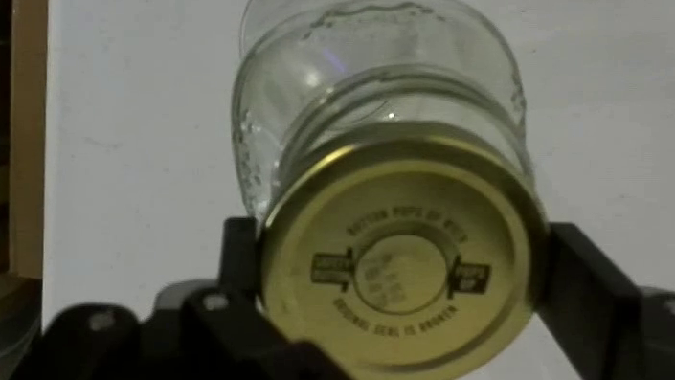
**Please compare pixel x=311, y=58 and pixel x=601, y=203 and say which is nearer to the camera.**
pixel x=311, y=58

**How far away does pixel x=69, y=368 sit from the point where this was shot?**
9.8cm

**Find the distance between pixel x=137, y=98 and the camera.**
31.8cm

**Out of pixel x=284, y=211 and pixel x=580, y=71, which one is the farther away?**
pixel x=580, y=71

